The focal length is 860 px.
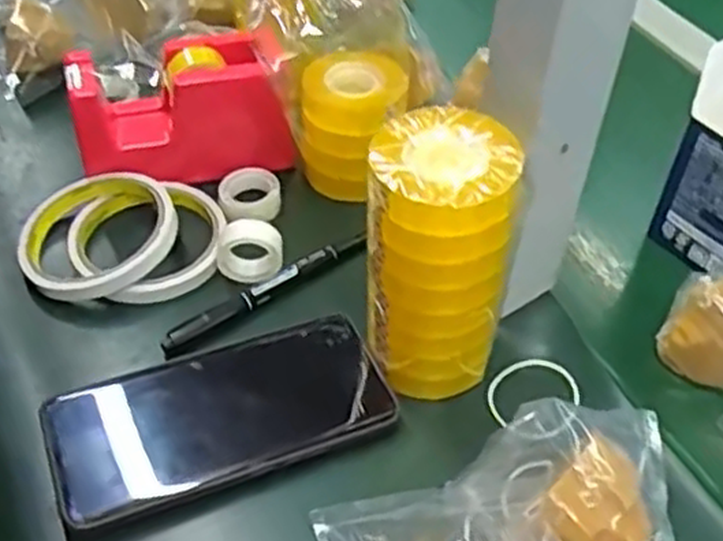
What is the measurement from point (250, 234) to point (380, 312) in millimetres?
95

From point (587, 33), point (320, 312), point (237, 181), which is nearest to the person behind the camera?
point (587, 33)

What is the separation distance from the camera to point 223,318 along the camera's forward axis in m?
0.462

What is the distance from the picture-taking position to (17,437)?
0.409 meters

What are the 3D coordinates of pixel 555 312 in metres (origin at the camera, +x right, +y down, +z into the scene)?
(0.106, 0.023, 0.471)

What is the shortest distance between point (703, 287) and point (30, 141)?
416 millimetres

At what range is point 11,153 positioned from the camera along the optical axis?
21.36 inches

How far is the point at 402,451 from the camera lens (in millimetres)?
421

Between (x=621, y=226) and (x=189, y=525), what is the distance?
0.308m

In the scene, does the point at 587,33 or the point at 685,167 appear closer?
the point at 587,33

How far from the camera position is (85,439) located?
0.390 metres

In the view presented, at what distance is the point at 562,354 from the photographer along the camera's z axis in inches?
18.60

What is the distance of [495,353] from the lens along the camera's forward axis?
1.478ft

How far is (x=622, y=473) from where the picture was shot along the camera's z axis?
36.2cm

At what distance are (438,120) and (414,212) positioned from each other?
0.155 feet

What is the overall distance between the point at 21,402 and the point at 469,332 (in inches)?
8.68

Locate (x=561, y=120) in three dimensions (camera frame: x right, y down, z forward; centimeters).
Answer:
(8.6, -6.5, 37.2)

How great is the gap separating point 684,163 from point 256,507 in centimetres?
29.6

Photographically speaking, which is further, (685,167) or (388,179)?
(685,167)

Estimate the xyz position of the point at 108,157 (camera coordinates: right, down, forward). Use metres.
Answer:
(-0.150, -0.067, 0.506)

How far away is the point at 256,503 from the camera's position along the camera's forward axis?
40.2cm

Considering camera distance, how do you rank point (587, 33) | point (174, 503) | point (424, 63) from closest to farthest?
1. point (587, 33)
2. point (174, 503)
3. point (424, 63)

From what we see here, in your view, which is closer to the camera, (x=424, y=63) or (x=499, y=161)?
(x=499, y=161)
